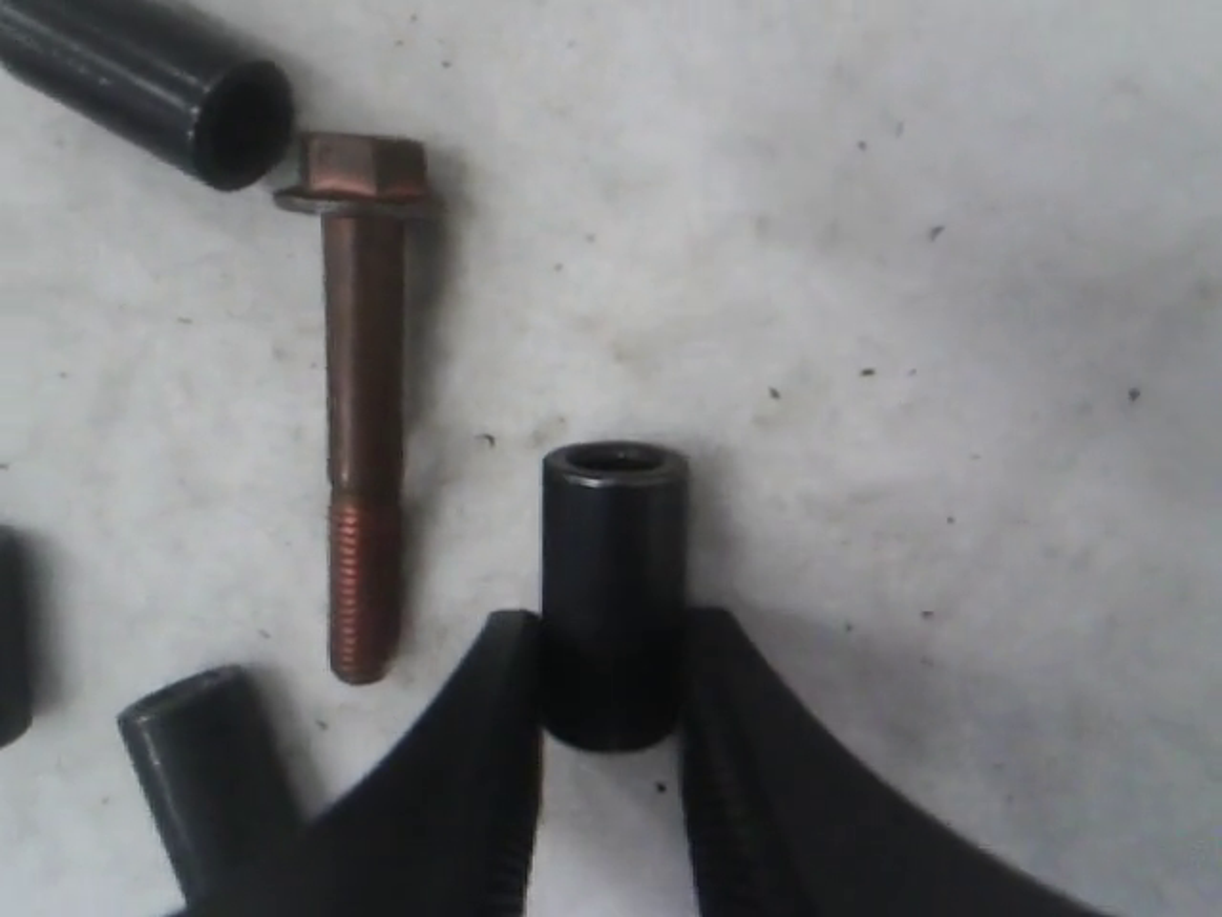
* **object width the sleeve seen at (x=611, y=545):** 0.7 inches
